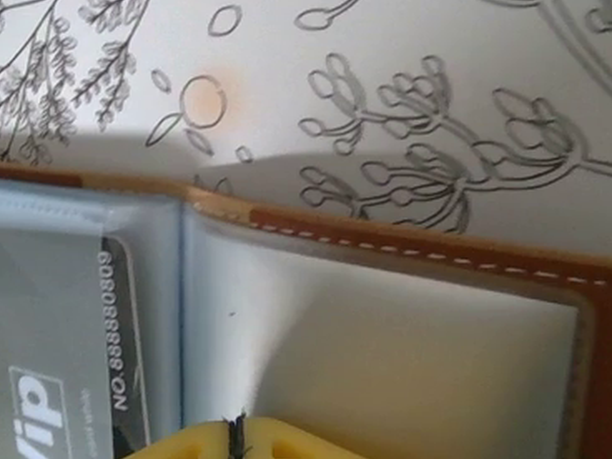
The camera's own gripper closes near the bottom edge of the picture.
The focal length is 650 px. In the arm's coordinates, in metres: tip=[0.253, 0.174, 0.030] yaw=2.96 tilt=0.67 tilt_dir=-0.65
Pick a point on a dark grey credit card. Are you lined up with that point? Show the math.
Dark grey credit card: pixel (130, 426)
Where the gripper would land if lowered straight down: (298, 403)
Error right in the picture ~ -0.022 m
Error up in the picture ~ -0.003 m
Picture right, in the arm's axes = (cos(yaw), sin(yaw)) = (cos(2.96), sin(2.96)) = (-0.984, 0.181)
Picture up, in the arm's axes = (-sin(yaw), cos(yaw)) = (-0.181, -0.984)
Move = error right * picture right + error up * picture up = -0.022 * (-0.984, 0.181) + (-0.003) * (-0.181, -0.984) = (0.022, -0.001) m
Goal = tip + move = (0.253, 0.174) + (0.022, -0.001) = (0.275, 0.173) m
Length of the move = sqrt(0.022**2 + (-0.001)**2) = 0.022 m
Lined up (within 0.02 m)? 0.022 >= 0.02, so no
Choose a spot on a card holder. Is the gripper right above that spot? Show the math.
Card holder: pixel (551, 388)
Where the gripper would land if lowered straight down: (298, 403)
Error right in the picture ~ 0.040 m
Error up in the picture ~ 0.017 m
Picture right, in the arm's axes = (cos(yaw), sin(yaw)) = (cos(2.96), sin(2.96)) = (-0.984, 0.181)
Picture up, in the arm's axes = (-sin(yaw), cos(yaw)) = (-0.181, -0.984)
Move = error right * picture right + error up * picture up = 0.040 * (-0.984, 0.181) + 0.017 * (-0.181, -0.984) = (-0.042, -0.009) m
Goal = tip + move = (0.253, 0.174) + (-0.042, -0.009) = (0.211, 0.165) m
Length of the move = sqrt((-0.042)**2 + (-0.009)**2) = 0.043 m
Lined up (within 0.02 m)? 0.043 >= 0.02, so no
